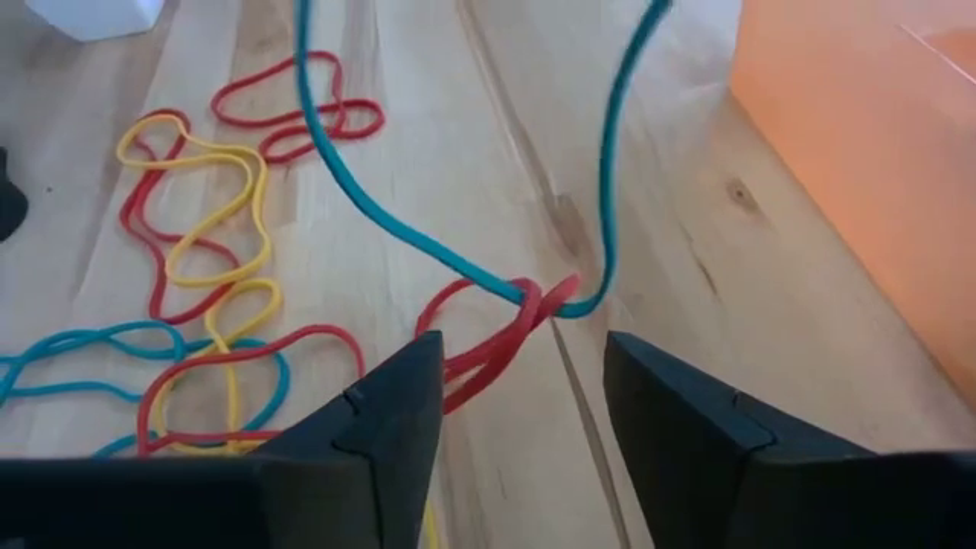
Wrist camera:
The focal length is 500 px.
Give me the fingertip distance to the orange bin at x=856, y=67.
around 133 mm
